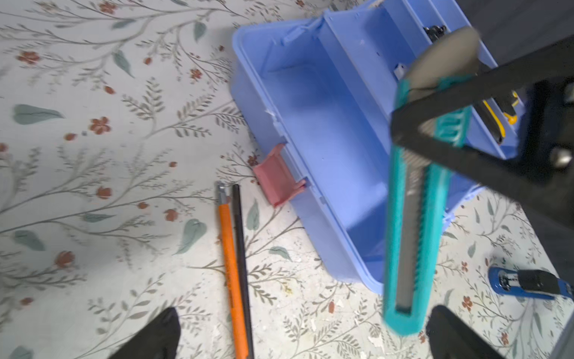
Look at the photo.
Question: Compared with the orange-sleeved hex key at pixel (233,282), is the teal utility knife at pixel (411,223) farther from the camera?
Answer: nope

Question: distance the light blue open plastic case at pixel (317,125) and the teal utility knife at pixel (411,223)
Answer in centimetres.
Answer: 22.0 centimetres

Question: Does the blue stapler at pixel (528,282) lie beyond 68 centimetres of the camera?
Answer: nope

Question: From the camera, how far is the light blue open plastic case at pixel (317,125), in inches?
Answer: 13.1 inches

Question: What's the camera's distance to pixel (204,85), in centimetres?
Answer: 29.7 centimetres

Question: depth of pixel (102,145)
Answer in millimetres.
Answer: 242 millimetres

